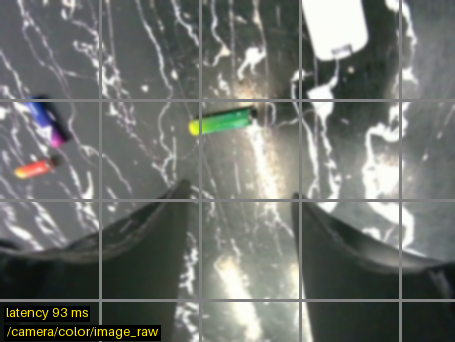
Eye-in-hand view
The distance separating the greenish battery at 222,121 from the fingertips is 0.064 m.
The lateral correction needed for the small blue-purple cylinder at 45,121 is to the left.
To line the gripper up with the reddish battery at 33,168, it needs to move 0.193 m left.
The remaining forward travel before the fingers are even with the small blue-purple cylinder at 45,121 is 0.103 m.
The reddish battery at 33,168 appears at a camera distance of 0.270 m.
